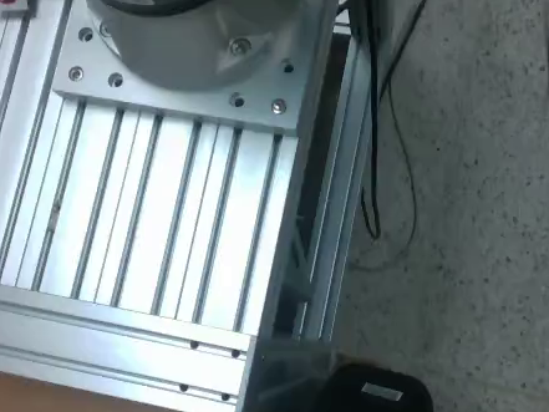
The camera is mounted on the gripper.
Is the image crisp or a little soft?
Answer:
The image is a little soft, with fine details slightly blurred.
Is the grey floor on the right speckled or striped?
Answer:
Speckled
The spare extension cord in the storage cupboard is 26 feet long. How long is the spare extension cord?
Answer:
26 feet
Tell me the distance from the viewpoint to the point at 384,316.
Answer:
4.1 feet.
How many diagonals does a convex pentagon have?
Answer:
A convex pentagon has five diagonals.
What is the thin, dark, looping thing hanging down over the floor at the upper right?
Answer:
It is a black cable.
